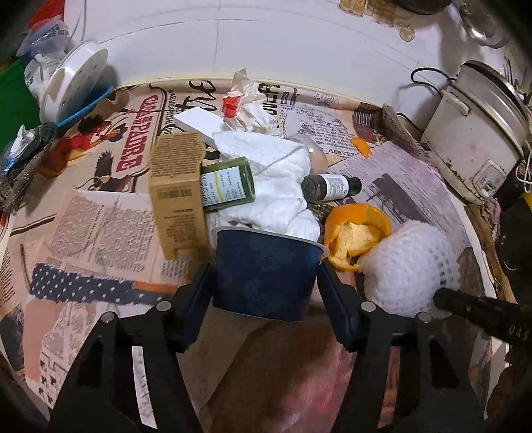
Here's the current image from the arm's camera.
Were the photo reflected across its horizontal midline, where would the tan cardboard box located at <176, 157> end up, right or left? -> left
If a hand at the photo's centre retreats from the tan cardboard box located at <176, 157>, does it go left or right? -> right
